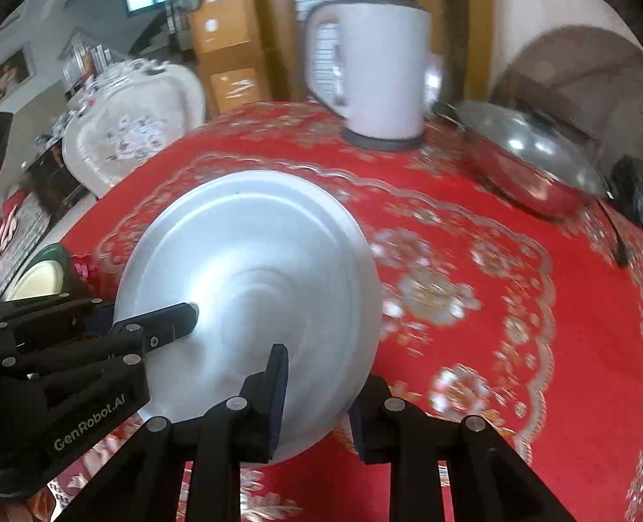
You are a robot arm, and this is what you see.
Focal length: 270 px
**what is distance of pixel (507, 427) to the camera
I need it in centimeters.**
13.7 centimeters

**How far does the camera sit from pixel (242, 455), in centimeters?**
5.9 centimeters

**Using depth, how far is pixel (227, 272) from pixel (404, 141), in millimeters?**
355 millimeters

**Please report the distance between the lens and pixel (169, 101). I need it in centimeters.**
63.3 centimeters

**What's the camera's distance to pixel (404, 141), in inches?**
15.0 inches

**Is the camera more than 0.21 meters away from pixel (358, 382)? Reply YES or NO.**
NO

